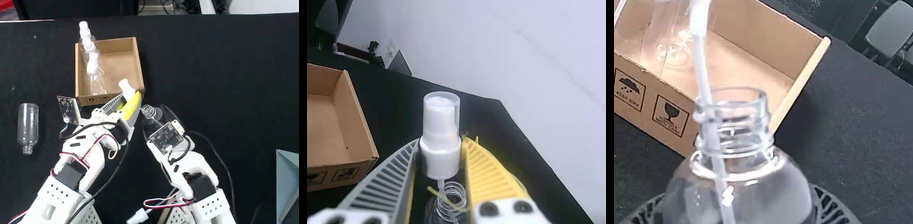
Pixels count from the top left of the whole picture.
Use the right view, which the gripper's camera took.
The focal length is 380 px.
Q: What distance is the spot at 775,137 from the camera at? (in inches) Return JSON.
A: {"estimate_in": 11.2}
Q: Could you tell me how far apart the spot at 849,68 and the spot at 751,35 really are? (in inches) Return JSON.
A: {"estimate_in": 4.2}
Q: Work out whether the spot at 751,35 or the spot at 648,174 is the more distant one. Return JSON.
A: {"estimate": "spot at 751,35"}
Q: The spot at 642,162 further away than the spot at 849,68? Return JSON.
A: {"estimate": false}
Q: Depth reading at the spot at 722,3? (in inches) Return JSON.
A: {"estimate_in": 13.4}
